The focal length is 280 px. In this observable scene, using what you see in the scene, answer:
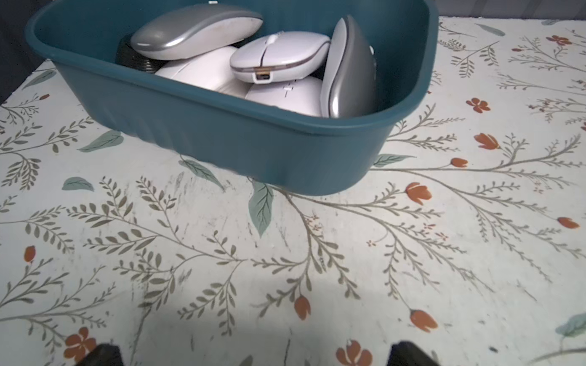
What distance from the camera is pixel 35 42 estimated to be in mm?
150

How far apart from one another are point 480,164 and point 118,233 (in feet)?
0.773

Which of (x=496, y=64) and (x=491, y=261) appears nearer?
(x=491, y=261)

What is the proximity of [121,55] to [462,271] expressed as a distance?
27.5 cm

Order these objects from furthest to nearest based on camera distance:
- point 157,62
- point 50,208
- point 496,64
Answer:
point 496,64
point 157,62
point 50,208

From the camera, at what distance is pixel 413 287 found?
0.154 m

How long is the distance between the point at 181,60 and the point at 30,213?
13.8cm

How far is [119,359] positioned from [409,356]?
93 mm

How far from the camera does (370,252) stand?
163mm

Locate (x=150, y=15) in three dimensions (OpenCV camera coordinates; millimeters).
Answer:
(-133, -145, 251)

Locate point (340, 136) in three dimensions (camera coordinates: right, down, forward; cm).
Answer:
(2.0, -1.9, 13.1)

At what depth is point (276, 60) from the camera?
0.557ft

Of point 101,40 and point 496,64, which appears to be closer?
point 101,40

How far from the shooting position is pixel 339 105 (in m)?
0.168

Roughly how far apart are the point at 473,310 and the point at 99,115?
9.94 inches

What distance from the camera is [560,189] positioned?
202 mm

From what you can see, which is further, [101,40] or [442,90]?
[442,90]

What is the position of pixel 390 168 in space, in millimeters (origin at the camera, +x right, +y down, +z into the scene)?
(62, -8, 202)

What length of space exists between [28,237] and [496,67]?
381mm

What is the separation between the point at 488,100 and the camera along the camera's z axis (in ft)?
0.832

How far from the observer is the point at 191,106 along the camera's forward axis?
0.144 m

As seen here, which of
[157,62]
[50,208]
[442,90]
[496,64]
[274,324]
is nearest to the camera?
[274,324]

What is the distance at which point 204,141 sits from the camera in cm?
16.8
